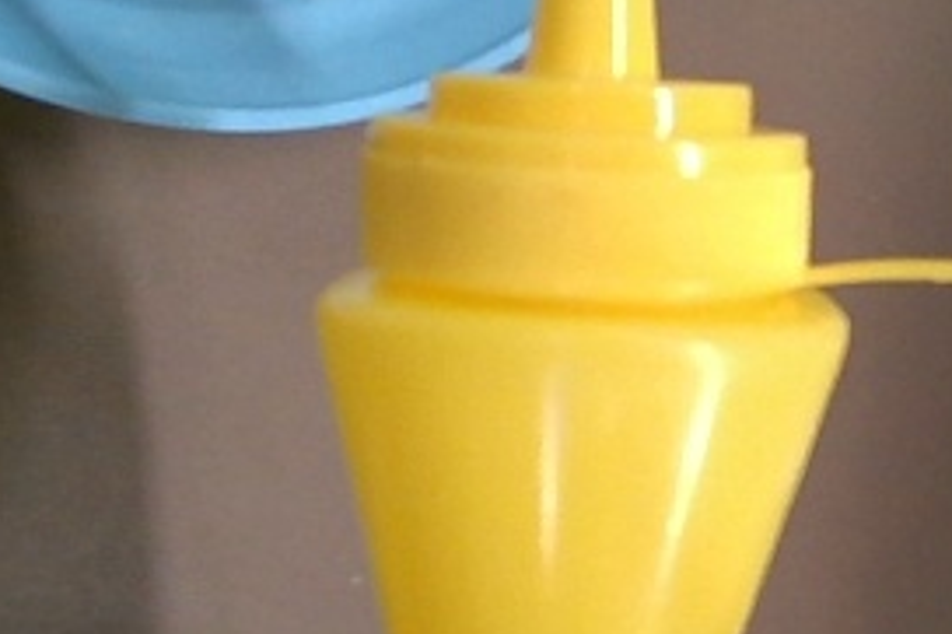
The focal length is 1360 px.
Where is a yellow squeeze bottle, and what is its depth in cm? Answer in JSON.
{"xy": [579, 348], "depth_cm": 9.5}
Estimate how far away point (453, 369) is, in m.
0.096
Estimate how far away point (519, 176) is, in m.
0.098
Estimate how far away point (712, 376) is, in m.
0.098
